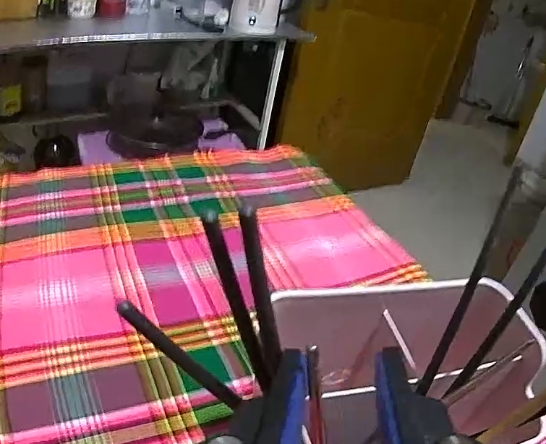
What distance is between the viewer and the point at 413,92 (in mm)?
1828

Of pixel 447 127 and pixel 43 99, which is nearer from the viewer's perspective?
pixel 43 99

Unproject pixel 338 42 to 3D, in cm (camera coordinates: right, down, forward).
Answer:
(21.6, -63.7, 147.4)

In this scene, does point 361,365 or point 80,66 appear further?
point 80,66

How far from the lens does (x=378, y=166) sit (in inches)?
78.57

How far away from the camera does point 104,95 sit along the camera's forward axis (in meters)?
1.42

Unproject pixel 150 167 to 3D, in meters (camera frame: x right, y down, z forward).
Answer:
(-0.158, -0.070, 0.554)

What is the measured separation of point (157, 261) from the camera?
412 mm

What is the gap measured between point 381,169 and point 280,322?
189.5 centimetres

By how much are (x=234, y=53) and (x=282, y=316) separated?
1.57 m

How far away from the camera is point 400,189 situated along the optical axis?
2125 mm

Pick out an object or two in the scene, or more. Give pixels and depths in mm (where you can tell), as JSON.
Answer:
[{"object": "pale pink utensil holder", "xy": [436, 312], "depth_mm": 240}, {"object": "metal utensil handle", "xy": [316, 401]}]

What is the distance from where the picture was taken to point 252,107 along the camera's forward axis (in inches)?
60.50

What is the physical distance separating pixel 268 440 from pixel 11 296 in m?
0.34

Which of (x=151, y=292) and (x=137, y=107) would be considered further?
(x=137, y=107)

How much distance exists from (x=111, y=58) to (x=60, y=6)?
268 mm

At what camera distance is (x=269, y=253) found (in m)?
0.45

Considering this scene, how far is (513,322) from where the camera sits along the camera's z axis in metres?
0.23
